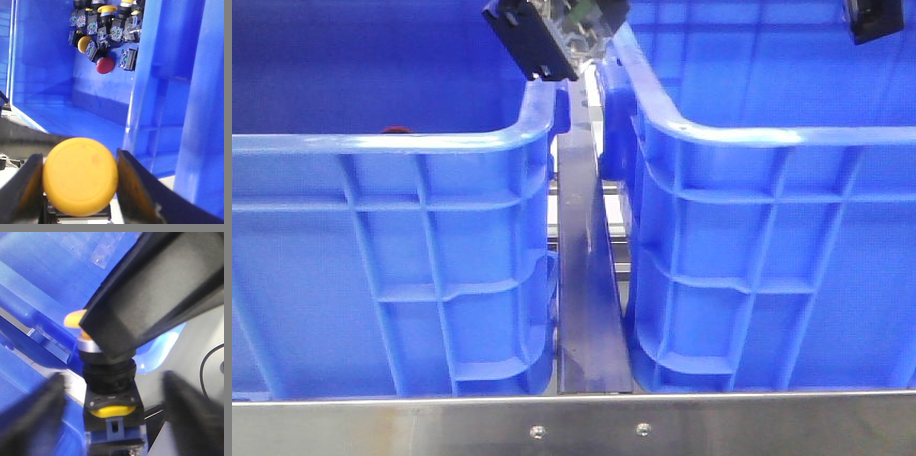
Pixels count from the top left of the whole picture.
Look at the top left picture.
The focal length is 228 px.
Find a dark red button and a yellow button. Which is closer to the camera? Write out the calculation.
Dark red button: pixel (104, 66), depth: about 42.9 cm
Yellow button: pixel (80, 176), depth: about 9.8 cm
Depths: 9.8 < 42.9
Closer: yellow button
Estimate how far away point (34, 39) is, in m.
0.507
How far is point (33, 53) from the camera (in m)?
0.516
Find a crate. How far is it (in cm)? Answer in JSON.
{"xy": [43, 60], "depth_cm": 53.0}
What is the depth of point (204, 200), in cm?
14.0
